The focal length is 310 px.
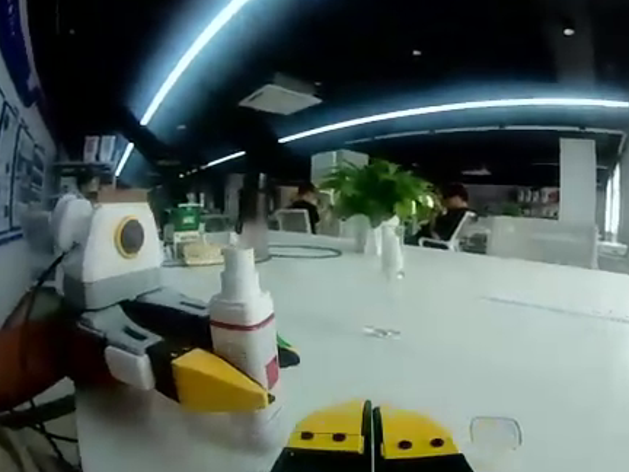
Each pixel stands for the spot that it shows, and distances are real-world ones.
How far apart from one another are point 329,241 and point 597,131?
16.186ft

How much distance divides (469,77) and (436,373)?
3776 millimetres

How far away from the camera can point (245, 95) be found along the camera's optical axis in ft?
13.596

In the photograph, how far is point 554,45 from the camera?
1.879 meters

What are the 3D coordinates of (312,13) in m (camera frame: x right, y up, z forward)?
(-0.148, 2.069, 2.373)

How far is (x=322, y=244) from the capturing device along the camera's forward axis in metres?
1.309

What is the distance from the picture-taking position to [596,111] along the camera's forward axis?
2710mm

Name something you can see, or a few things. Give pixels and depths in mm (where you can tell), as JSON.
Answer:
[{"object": "clear cover", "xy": [494, 433]}, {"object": "potted plant", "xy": [374, 193], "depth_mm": 926}]

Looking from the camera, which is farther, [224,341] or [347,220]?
[347,220]

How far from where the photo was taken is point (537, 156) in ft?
14.276

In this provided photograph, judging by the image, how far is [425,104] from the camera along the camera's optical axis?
12.717ft

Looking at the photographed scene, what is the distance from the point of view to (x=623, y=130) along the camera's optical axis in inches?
107.51

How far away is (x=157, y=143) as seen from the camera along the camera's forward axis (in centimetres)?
517.5

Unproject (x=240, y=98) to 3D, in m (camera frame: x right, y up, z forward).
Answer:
(-1.170, 2.017, 4.218)

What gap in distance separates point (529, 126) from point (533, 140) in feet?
1.893

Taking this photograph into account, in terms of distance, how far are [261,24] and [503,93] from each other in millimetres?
2959

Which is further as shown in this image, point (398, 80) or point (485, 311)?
point (398, 80)

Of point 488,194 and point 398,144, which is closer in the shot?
point 488,194
